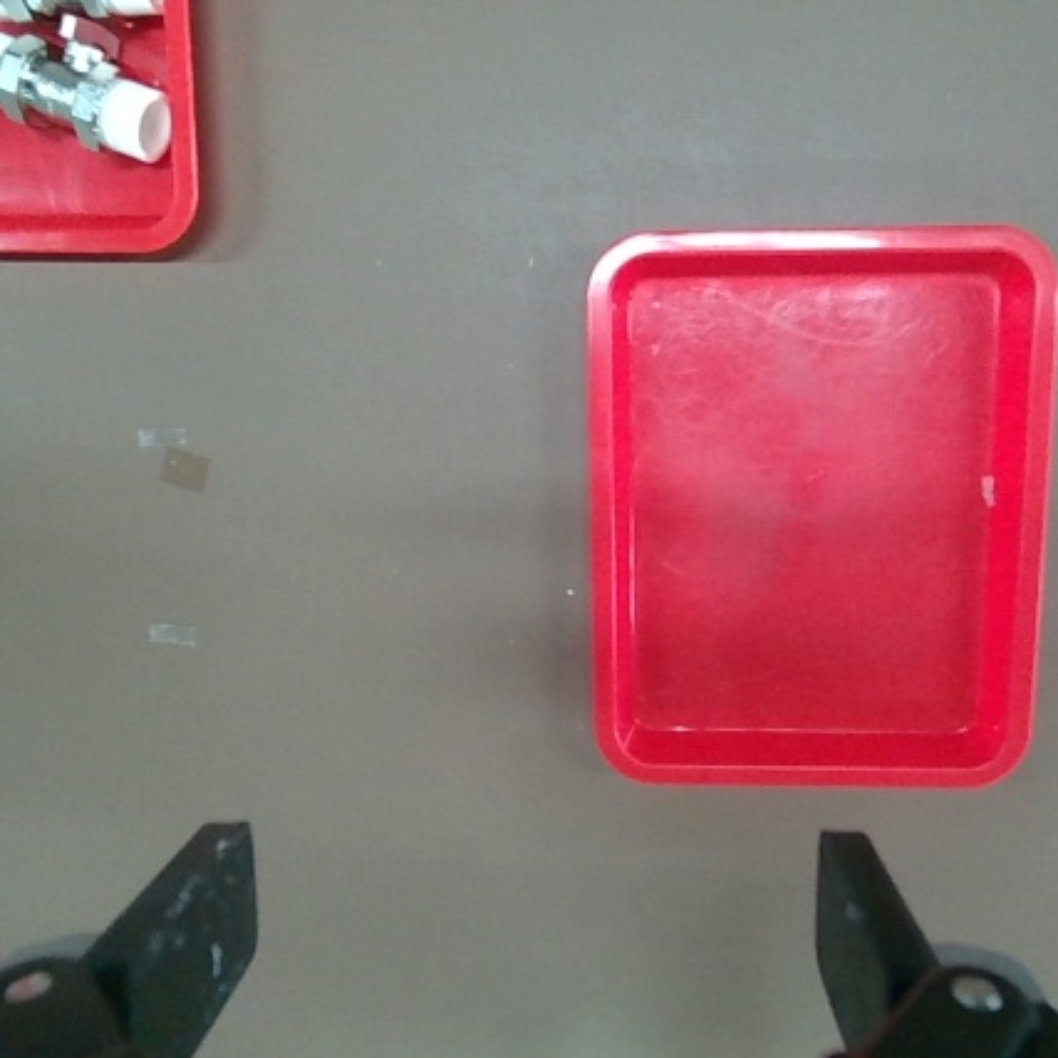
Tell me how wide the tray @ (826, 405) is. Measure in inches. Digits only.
10.3
